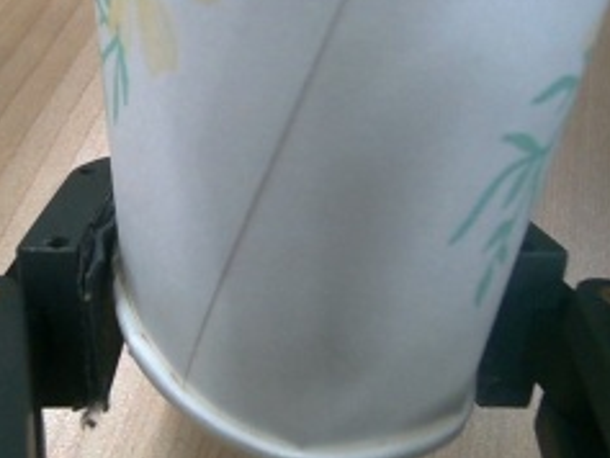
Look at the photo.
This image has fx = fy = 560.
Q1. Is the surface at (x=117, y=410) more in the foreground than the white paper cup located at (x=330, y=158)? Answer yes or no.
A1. no

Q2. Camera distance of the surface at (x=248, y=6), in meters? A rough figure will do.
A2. The distance from the camera to the surface at (x=248, y=6) is 0.04 m.

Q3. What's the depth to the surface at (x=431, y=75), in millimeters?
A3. The surface at (x=431, y=75) lies at roughly 42 mm from the camera.

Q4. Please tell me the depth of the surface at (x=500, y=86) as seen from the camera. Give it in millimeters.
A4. From where the picture was taken, the surface at (x=500, y=86) is about 44 mm away.

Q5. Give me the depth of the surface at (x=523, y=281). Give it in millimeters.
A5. The distance from the camera to the surface at (x=523, y=281) is 72 mm.

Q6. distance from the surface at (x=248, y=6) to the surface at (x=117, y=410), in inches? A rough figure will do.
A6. From the surface at (x=248, y=6) to the surface at (x=117, y=410) it is 5 in.

